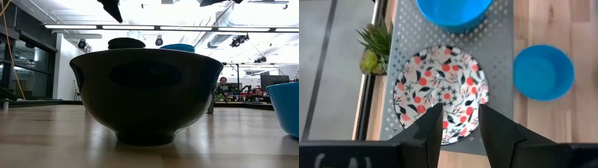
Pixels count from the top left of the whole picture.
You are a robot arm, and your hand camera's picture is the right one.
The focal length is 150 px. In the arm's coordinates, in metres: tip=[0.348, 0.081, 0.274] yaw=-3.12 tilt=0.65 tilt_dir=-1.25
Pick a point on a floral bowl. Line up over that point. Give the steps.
Floral bowl: at (438, 91)
Going straight down, the gripper lands at: (473, 117)
Gap right in the image ≈ -0.052 m
Gap up in the image ≈ 0.042 m
Image right, in the arm's axes = (cos(yaw), sin(yaw)) = (cos(-3.12), sin(-3.12)) = (-1.000, -0.022)
Image up, in the arm's axes = (-sin(yaw), cos(yaw)) = (0.022, -1.000)
Move = gap right * image right + gap up * image up = -0.052 * (-1.000, -0.022) + 0.042 * (0.022, -1.000) = (0.053, -0.041) m
Goal = tip + move = (0.348, 0.081) + (0.053, -0.041) = (0.401, 0.040) m
Length of the move = sqrt(0.053^2 + (-0.041)^2) = 0.067 m
Lined up to begin with (within 0.02 m)? 0.067 >= 0.02, so no
